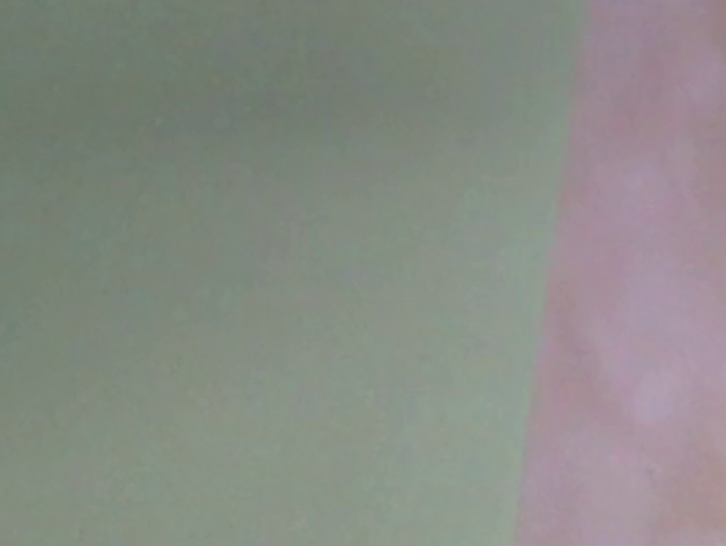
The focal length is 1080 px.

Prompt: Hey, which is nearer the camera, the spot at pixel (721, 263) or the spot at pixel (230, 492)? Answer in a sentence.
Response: From the camera's viewpoint, the closer of the spot at pixel (721, 263) and the spot at pixel (230, 492) is the spot at pixel (230, 492).

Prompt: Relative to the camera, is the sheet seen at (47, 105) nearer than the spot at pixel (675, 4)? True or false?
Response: True

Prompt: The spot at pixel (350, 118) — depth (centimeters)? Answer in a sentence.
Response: The distance from the camera to the spot at pixel (350, 118) is 11.6 centimeters.

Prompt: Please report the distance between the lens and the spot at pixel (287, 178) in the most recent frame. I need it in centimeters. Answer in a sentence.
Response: The camera is separated from the spot at pixel (287, 178) in the most recent frame by 11.3 centimeters.

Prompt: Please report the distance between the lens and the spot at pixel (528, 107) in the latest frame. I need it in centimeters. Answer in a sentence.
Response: The spot at pixel (528, 107) in the latest frame lies at roughly 12.8 centimeters from the camera.

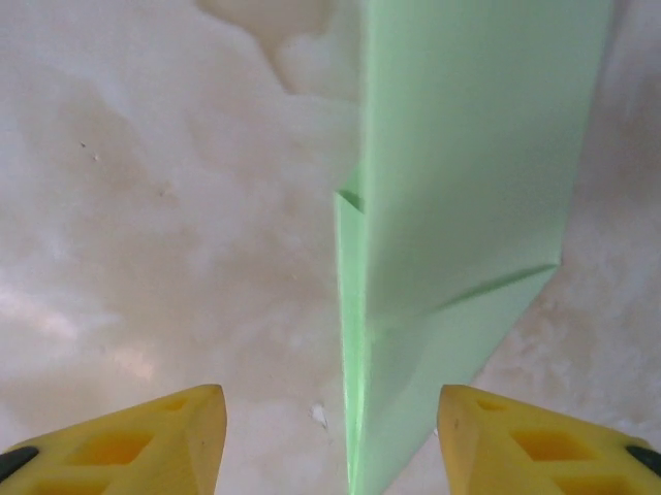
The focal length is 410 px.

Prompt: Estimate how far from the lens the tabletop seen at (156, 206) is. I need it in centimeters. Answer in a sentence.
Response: The tabletop seen at (156, 206) lies at roughly 10.1 centimeters from the camera.

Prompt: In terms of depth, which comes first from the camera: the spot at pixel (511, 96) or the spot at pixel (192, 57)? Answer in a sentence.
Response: Comparing how far the spot at pixel (511, 96) and the spot at pixel (192, 57) are from the camera, the nearer is the spot at pixel (192, 57).

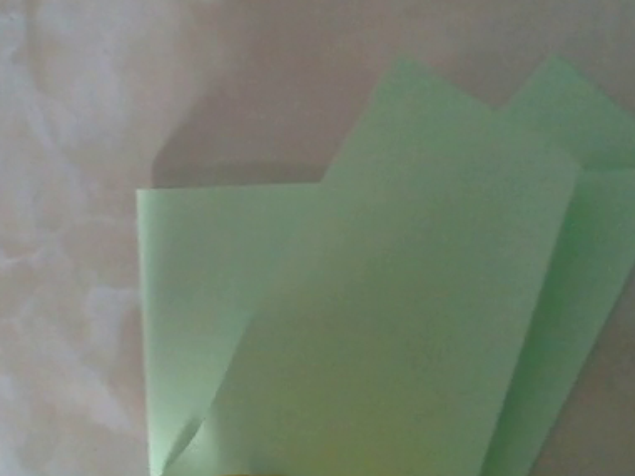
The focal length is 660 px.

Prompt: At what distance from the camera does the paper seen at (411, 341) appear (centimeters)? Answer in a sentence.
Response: Seen from the camera, the paper seen at (411, 341) lies at a depth of 8.0 centimeters.

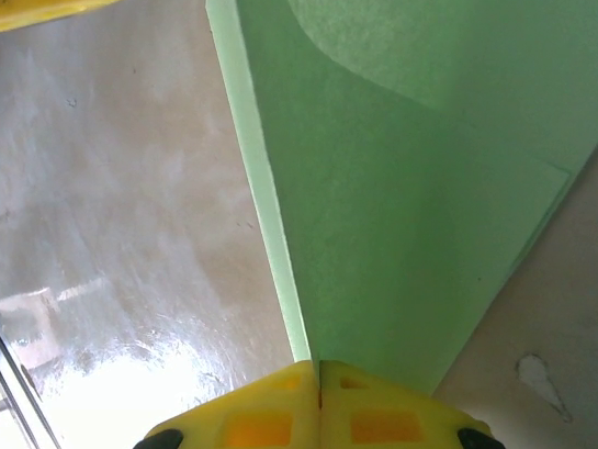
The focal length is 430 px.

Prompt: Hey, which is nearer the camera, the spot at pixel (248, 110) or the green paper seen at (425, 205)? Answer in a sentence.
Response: In the depth comparison of the spot at pixel (248, 110) and the green paper seen at (425, 205), the closer one is the green paper seen at (425, 205).

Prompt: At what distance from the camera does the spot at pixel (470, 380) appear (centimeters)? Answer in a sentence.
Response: From the lens, the spot at pixel (470, 380) is about 8.1 centimeters away.

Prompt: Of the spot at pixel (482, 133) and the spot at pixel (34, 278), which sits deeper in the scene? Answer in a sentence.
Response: Between the spot at pixel (482, 133) and the spot at pixel (34, 278), the object deeper in the scene is the spot at pixel (34, 278).

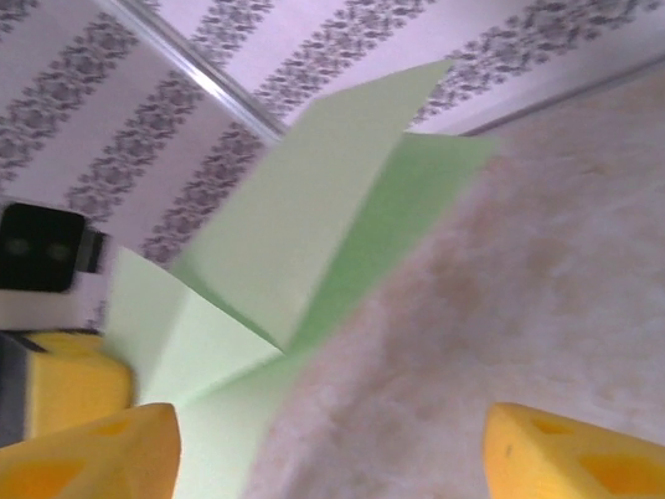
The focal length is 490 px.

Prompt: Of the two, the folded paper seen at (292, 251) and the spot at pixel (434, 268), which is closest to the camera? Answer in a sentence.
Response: Comparing the folded paper seen at (292, 251) with the spot at pixel (434, 268), the nearer to the camera is the folded paper seen at (292, 251).

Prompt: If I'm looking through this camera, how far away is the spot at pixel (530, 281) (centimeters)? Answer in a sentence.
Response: In this image, the depth of the spot at pixel (530, 281) is roughly 43.0 centimeters.

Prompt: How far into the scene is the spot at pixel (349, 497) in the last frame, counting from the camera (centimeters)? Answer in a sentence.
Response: The spot at pixel (349, 497) in the last frame has a depth from the camera of 44.1 centimeters.

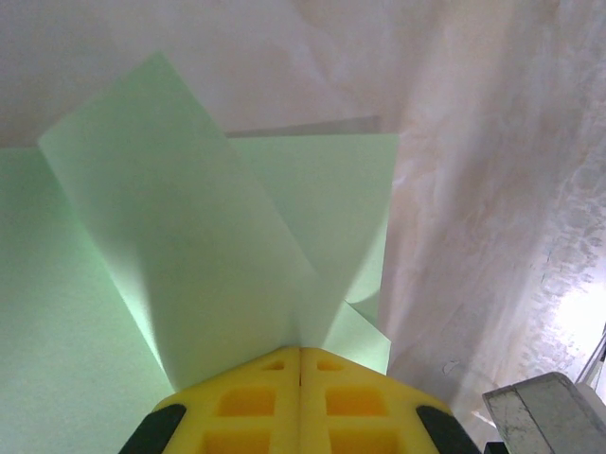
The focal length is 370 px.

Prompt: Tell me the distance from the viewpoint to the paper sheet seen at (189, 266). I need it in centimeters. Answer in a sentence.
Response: The depth of the paper sheet seen at (189, 266) is 6.8 centimeters.

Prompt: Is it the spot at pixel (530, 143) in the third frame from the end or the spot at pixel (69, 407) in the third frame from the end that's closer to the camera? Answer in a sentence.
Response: Weighing the spot at pixel (530, 143) in the third frame from the end against the spot at pixel (69, 407) in the third frame from the end for camera distance, the nearer is the spot at pixel (530, 143) in the third frame from the end.

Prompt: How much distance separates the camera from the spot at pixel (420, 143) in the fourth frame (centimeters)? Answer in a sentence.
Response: The spot at pixel (420, 143) in the fourth frame has a depth from the camera of 8.0 centimeters.

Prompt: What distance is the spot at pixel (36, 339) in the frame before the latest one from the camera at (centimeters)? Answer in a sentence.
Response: The spot at pixel (36, 339) in the frame before the latest one has a depth from the camera of 19.7 centimeters.

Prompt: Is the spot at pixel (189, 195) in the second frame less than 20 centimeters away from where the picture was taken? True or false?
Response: True

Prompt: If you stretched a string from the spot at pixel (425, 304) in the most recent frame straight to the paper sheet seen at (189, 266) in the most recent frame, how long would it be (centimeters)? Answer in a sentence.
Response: The direct distance between the spot at pixel (425, 304) in the most recent frame and the paper sheet seen at (189, 266) in the most recent frame works out to 9.6 centimeters.

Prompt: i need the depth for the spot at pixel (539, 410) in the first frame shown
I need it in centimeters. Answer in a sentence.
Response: The distance from the camera to the spot at pixel (539, 410) in the first frame shown is 13.8 centimeters.

